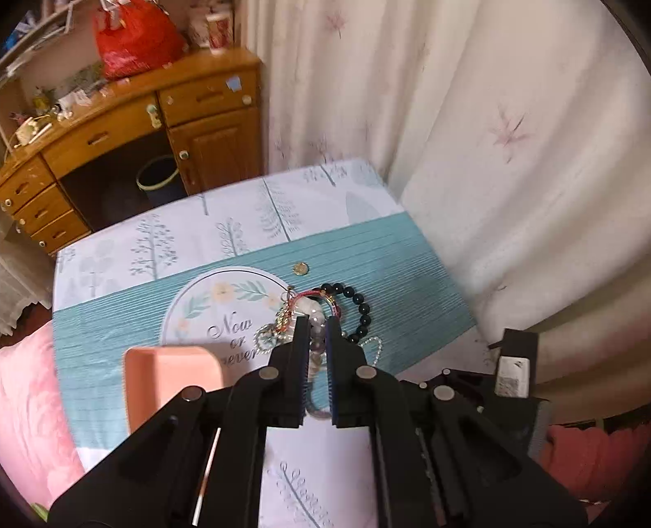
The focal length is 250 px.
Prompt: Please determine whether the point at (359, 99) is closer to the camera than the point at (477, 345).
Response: No.

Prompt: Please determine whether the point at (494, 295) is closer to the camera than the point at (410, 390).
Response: No.

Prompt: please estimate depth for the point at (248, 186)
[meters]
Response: The distance between the lens and the point at (248, 186) is 0.420 metres.

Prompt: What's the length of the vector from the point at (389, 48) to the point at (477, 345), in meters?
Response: The real-world distance between the point at (389, 48) and the point at (477, 345) is approximately 0.545 metres.

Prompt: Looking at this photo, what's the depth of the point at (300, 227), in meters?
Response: In camera coordinates, the point at (300, 227) has a depth of 0.398 metres.

